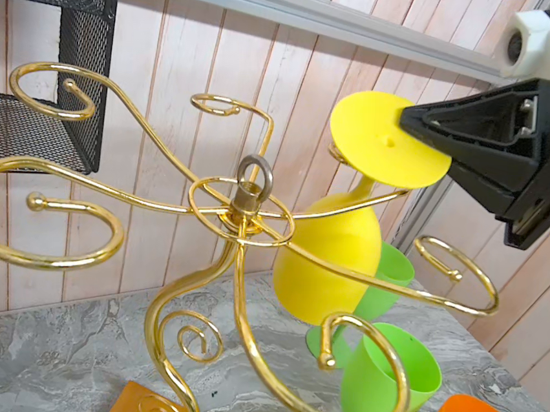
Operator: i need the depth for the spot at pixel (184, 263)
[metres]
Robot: roughly 0.623 metres
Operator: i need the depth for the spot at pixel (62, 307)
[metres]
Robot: roughly 0.507 metres
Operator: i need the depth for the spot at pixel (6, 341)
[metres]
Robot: roughly 0.445 metres
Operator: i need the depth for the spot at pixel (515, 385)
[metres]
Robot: roughly 0.722 metres
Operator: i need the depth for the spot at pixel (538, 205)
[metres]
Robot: roughly 0.256 metres
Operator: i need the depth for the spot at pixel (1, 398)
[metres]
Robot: roughly 0.395 metres
